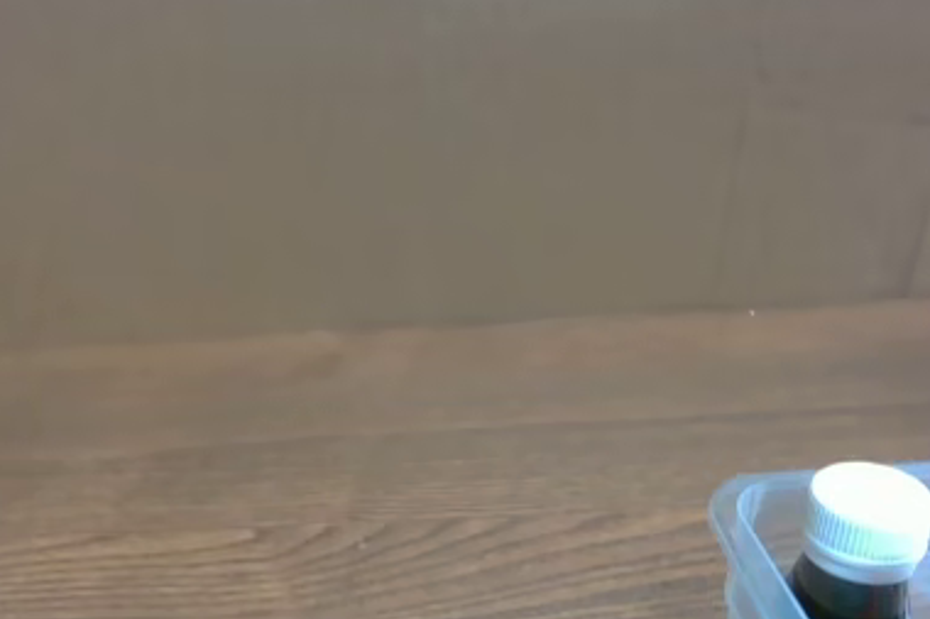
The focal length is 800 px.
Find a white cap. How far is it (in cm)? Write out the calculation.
Position in the image: (870, 502)
Edge pixels: (862, 583), (876, 466)
Apparent size = sqrt((876 - 862)**2 + (583 - 466)**2) = 118 px
Actual size ~ 3.2 cm
Depth = focal length * actual size / apparent size = 800 * 3.2 / 118 = 21.7 cm
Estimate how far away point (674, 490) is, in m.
0.41
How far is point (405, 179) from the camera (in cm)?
56.0
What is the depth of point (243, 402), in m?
0.53
